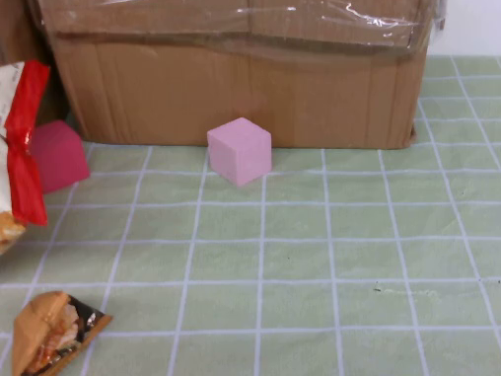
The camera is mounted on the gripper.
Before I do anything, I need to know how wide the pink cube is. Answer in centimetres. My estimate is 4.9 cm.
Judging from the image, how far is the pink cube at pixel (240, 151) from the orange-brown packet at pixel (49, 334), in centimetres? It comes to 16.8 cm.
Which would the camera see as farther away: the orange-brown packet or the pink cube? The pink cube is deeper.
